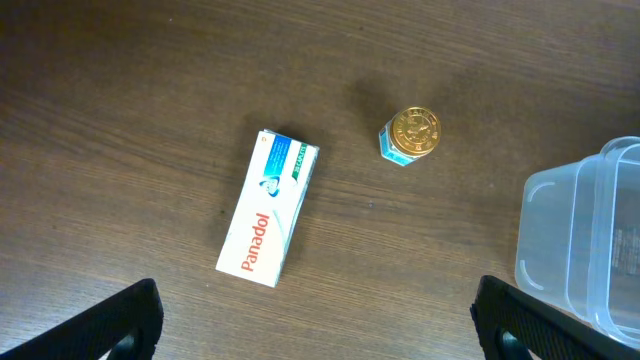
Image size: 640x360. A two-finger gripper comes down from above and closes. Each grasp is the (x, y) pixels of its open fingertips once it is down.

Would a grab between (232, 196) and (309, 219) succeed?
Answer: Yes

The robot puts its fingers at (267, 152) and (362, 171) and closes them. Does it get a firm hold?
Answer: No

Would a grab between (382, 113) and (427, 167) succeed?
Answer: Yes

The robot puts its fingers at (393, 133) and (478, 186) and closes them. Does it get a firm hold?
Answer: No

